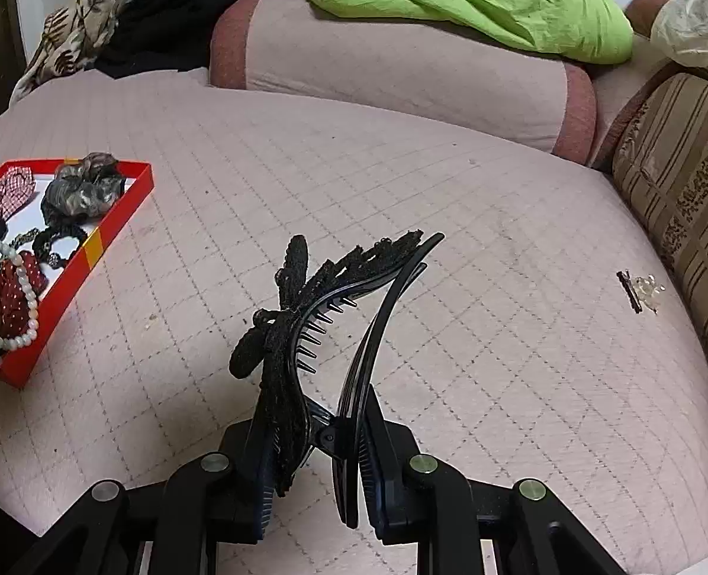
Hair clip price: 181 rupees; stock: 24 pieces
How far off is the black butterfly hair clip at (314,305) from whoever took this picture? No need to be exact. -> About 11 centimeters
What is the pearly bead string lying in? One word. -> Box
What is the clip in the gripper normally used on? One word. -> Hair
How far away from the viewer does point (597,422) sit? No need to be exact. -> About 24 centimeters
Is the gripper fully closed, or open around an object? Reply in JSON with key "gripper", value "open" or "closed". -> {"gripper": "open"}
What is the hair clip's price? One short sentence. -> The hair clip costs 181 rupees.
